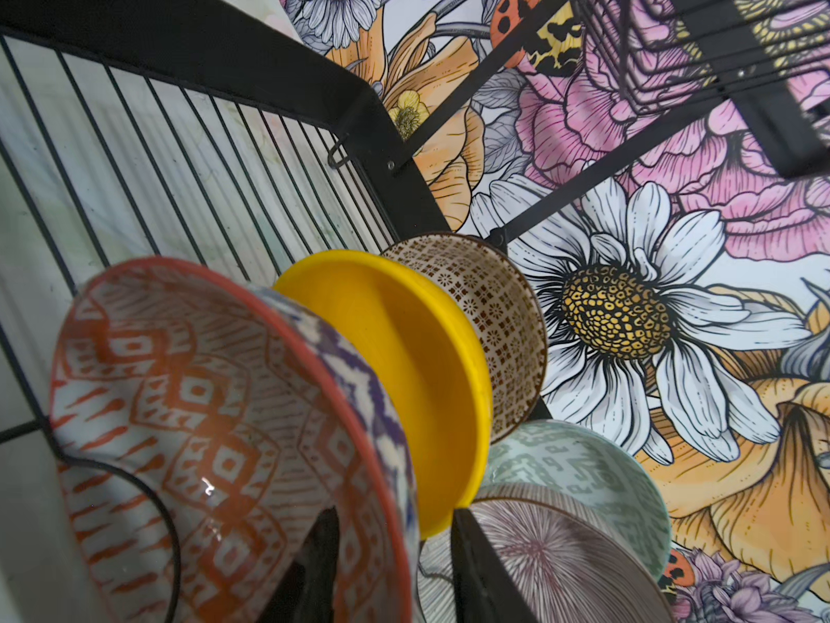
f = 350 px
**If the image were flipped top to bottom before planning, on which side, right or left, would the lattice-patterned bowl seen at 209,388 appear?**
left

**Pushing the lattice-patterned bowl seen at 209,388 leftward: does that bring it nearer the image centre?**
no

